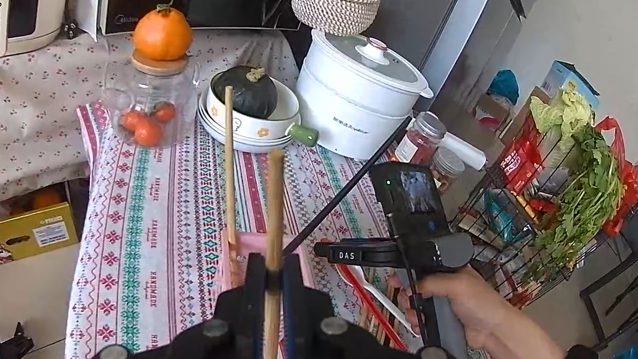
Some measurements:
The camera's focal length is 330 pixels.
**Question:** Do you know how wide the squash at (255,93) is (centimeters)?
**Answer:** Somewhere near 10.4 centimeters.

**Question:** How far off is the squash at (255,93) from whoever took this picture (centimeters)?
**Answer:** About 46.8 centimeters.

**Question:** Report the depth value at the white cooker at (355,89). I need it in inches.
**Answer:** Around 19.1 inches.

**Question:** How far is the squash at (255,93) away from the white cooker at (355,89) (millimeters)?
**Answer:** ~157 millimeters

